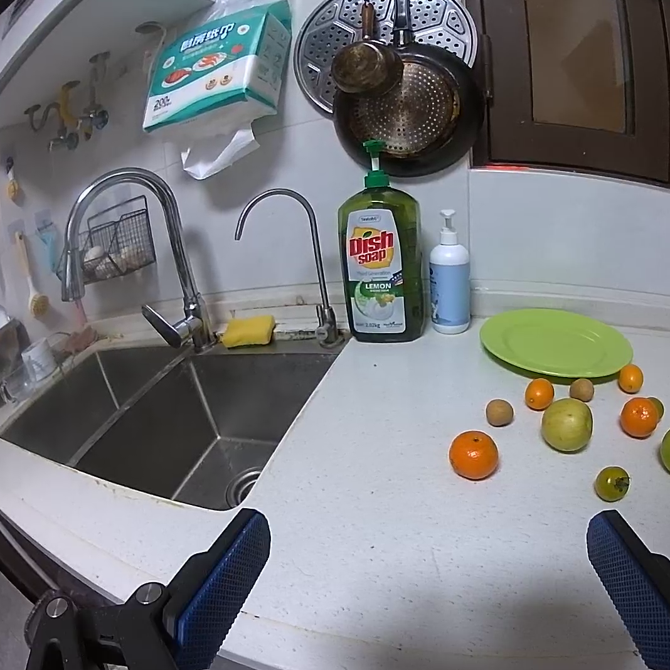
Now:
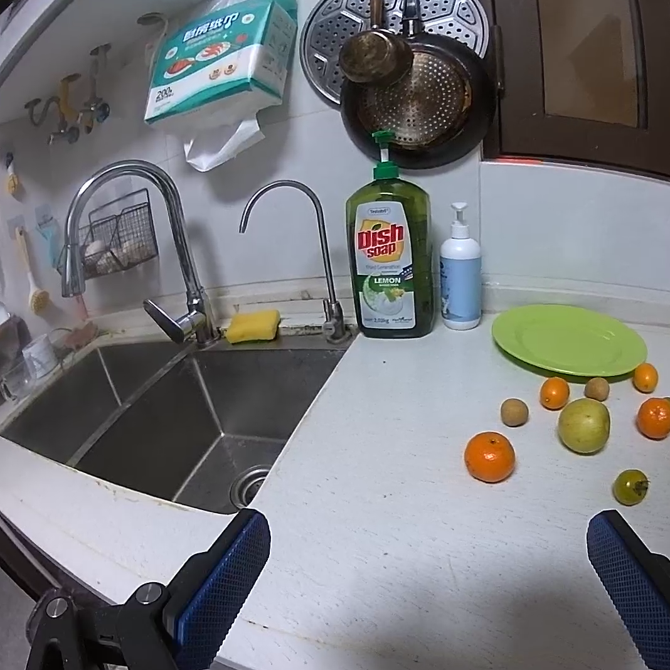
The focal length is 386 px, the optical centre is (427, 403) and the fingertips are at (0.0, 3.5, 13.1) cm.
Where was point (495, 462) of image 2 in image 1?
[478, 459]
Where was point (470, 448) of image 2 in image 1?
[454, 447]
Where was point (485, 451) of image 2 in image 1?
[468, 449]
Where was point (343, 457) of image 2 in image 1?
[333, 456]
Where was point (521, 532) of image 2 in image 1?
[502, 526]
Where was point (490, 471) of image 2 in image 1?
[473, 468]
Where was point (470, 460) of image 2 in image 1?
[454, 458]
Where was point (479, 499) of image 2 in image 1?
[463, 495]
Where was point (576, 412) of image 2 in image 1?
[558, 411]
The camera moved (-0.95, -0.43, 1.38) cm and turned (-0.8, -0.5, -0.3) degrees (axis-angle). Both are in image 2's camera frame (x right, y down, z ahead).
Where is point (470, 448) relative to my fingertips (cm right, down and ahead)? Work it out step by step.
Same point in image 1: (454, 447)
Lens distortion: small
With the camera's turn undone = (454, 447) rotated by (0.8, 0.5, 0.3) degrees = (457, 442)
Parallax in x = 457 - 470 = -13 px
Pixels from centre = 457 - 427 = 30 px
Depth = (focal length * move right - pixels from centre * move ahead) / parallax = (386 * (-0.95) - 30 * 1.38) / (-13) = (-366.7 - 41.4) / (-13) = -408.1 / (-13) = 31.4 cm
Right of the camera = (x - centre x) * depth / focal length = (470 - 427) * 31.4 / 386 = 3.5 cm
Down from the camera = (y - centre y) * depth / focal length = (448 - 403) * 31.4 / 386 = 3.7 cm
Offset = (right, down, depth) - fingertips = (3.5, 3.7, 31.4) - (0.0, 3.5, 13.1) = (3.5, 0.2, 18.3) cm
Between the fingers? no
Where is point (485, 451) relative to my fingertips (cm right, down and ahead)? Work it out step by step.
Same point in image 1: (468, 449)
Lens distortion: small
With the camera's turn undone = (468, 449) rotated by (0.8, 0.5, 0.3) degrees = (471, 444)
Parallax in x = 471 - 485 = -14 px
Pixels from centre = 471 - 427 = 44 px
Depth = (focal length * move right - pixels from centre * move ahead) / parallax = (386 * (-0.95) - 44 * 1.38) / (-14) = (-366.7 - 60.72) / (-14) = -427.42 / (-14) = 30.5 cm
Right of the camera = (x - centre x) * depth / focal length = (485 - 427) * 30.5 / 386 = 4.6 cm
Down from the camera = (y - centre y) * depth / focal length = (451 - 403) * 30.5 / 386 = 3.8 cm
Offset = (right, down, depth) - fingertips = (4.6, 3.8, 30.5) - (0.0, 3.5, 13.1) = (4.6, 0.3, 17.4) cm
Between the fingers? no
